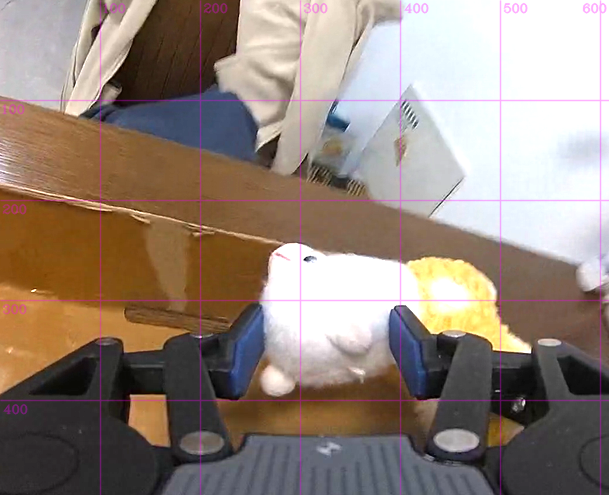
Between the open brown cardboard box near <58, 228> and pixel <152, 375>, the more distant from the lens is the open brown cardboard box near <58, 228>.
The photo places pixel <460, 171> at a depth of 98 centimetres.
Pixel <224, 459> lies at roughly 6 centimetres from the camera.
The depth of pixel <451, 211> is 100 centimetres.
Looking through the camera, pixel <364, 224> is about 37 centimetres away.
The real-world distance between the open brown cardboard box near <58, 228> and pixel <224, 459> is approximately 15 centimetres.
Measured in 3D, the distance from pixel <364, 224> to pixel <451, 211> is 69 centimetres.
